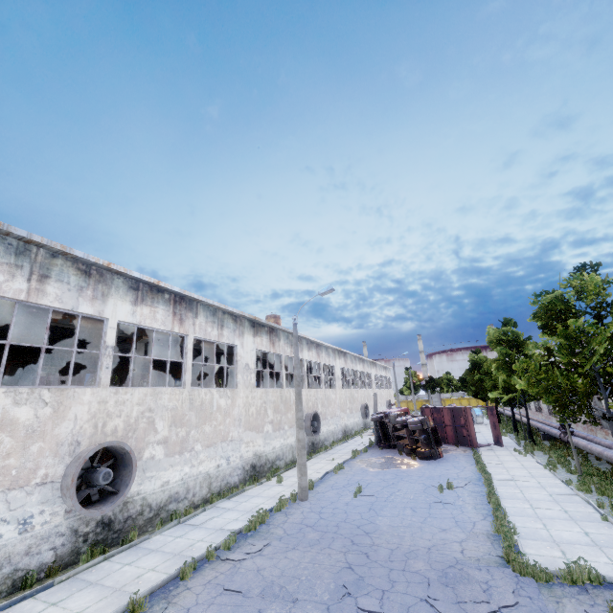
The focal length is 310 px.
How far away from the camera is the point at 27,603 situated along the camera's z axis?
7.78 m

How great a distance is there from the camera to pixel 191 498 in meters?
14.0

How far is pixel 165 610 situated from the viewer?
7.20m

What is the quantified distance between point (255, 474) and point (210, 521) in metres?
5.74

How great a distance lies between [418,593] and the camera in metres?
7.26

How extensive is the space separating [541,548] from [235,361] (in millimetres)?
15449

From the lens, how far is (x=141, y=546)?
10.6 meters

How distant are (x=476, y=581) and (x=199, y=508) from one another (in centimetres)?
1163

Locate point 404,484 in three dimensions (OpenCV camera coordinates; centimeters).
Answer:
(512, 927, 1600)

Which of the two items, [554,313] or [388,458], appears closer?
[554,313]

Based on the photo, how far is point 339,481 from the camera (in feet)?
56.7

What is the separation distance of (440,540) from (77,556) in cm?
1152

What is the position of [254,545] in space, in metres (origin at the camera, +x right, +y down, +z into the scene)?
(-1.73, 7.92, 10.16)

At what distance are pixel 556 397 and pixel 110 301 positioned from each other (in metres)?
18.4

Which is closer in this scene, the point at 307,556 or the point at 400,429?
the point at 307,556

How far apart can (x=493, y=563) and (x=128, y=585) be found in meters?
9.90

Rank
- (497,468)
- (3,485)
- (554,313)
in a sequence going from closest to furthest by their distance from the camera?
1. (3,485)
2. (554,313)
3. (497,468)

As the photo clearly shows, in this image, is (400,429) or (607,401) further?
(400,429)

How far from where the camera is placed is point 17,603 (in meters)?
7.81

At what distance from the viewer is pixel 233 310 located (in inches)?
733

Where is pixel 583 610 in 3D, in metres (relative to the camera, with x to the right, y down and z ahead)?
(5.78, 6.34, 6.39)

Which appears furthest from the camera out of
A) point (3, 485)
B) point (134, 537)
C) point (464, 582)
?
point (134, 537)

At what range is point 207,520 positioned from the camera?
41.1 ft
